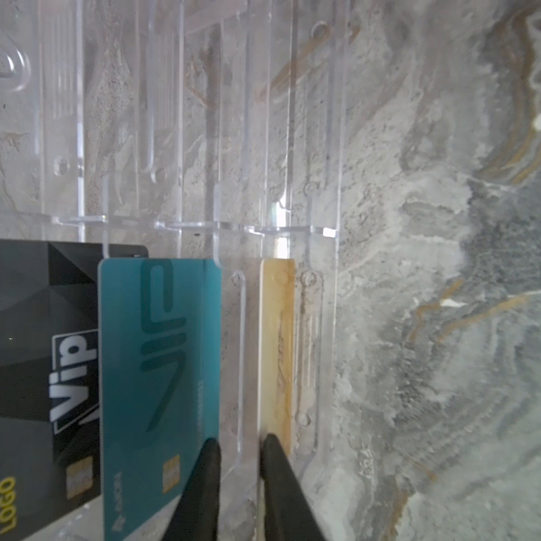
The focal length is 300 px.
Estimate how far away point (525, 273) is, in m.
0.10
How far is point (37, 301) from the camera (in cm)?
9.4
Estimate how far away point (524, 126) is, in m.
0.10
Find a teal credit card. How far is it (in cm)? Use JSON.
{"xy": [160, 297], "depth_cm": 10.6}
